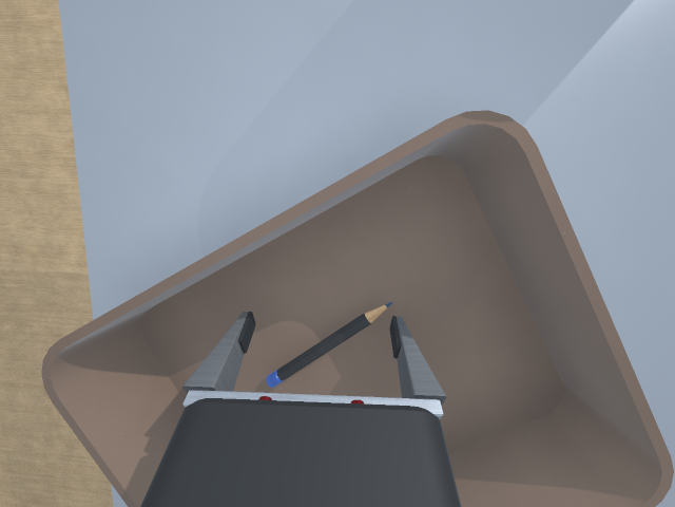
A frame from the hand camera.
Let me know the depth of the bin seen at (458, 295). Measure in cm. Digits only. 14.1
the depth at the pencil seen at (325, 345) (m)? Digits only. 0.144
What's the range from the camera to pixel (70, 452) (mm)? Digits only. 1029
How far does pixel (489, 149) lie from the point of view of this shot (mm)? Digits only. 100
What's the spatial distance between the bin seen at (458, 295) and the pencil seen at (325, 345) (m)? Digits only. 0.077
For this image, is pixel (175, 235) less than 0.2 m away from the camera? Yes.
